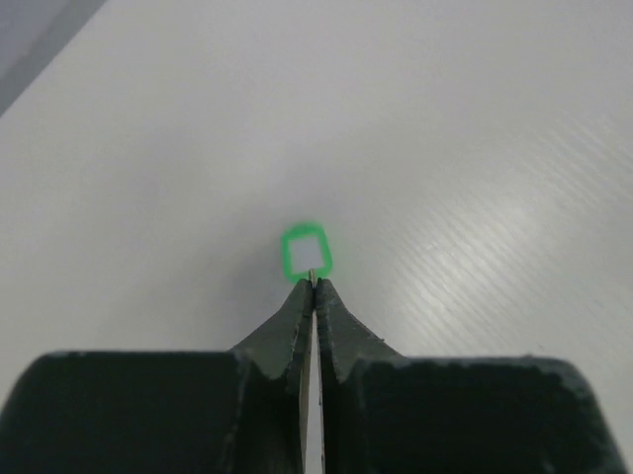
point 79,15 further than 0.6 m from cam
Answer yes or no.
no
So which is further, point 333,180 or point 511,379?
point 333,180
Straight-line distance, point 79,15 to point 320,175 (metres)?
0.174
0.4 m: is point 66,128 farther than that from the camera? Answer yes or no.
no
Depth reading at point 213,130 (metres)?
0.207
